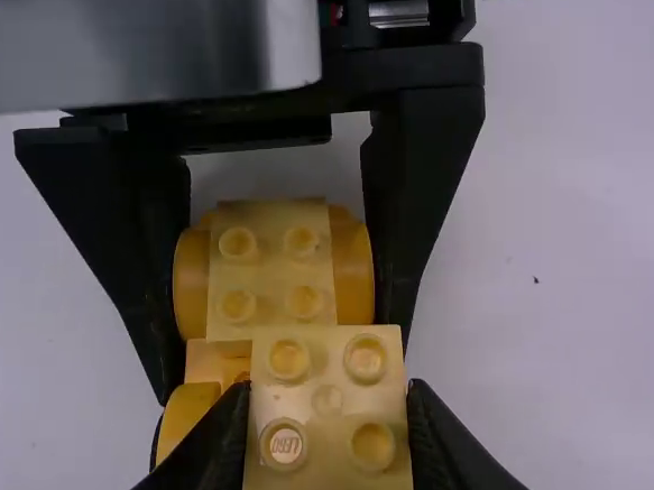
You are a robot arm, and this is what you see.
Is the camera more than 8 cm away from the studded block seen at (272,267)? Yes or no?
Yes
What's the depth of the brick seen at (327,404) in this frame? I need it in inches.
3.5 in
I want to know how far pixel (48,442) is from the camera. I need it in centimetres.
12.7 cm
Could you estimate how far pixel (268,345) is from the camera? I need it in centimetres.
9.4 cm
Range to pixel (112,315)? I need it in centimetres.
14.5 cm
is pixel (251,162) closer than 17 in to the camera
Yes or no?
Yes
